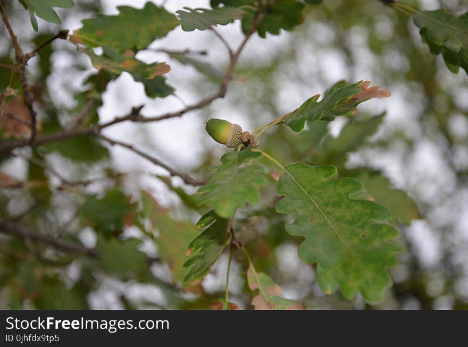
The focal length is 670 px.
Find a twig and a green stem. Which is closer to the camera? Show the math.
Twig: at (152, 160), depth ≈ 40.6 cm
Green stem: at (227, 280), depth ≈ 35.6 cm
Depths: 35.6 < 40.6
Closer: green stem
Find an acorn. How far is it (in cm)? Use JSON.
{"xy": [224, 132], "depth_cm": 33.5}
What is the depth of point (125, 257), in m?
0.531
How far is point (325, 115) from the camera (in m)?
0.321
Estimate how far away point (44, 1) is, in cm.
34.6
